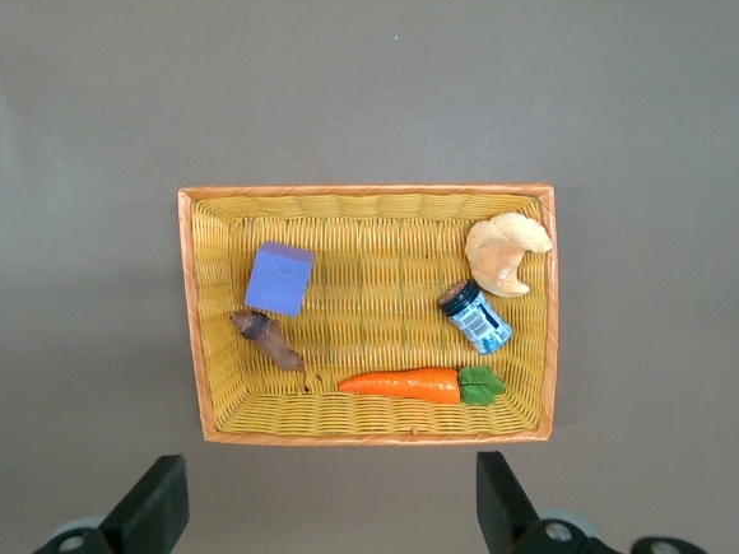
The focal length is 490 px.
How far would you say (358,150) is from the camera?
0.566 m

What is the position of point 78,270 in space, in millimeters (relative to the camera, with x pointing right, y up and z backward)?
(-350, 8, -586)

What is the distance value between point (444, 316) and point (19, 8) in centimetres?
59.3

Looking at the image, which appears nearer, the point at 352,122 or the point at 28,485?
the point at 352,122

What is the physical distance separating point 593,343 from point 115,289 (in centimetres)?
58.0

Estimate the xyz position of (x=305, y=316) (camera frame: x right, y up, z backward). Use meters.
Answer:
(-0.077, -0.047, -0.590)

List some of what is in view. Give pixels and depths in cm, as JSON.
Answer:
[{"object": "yellow tray", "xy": [363, 429], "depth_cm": 55.6}]

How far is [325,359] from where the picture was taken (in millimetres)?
597

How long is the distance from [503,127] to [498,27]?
0.109m

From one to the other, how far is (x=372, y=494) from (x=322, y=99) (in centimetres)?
48.5

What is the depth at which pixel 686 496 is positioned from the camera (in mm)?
621

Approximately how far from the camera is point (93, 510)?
626 millimetres

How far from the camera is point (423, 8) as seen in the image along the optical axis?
544mm

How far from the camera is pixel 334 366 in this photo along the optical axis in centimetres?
59.8

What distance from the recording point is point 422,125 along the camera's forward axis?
1.842ft

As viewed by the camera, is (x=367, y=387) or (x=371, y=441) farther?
(x=367, y=387)

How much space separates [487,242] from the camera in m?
0.527

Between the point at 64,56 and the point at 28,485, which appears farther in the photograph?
the point at 28,485
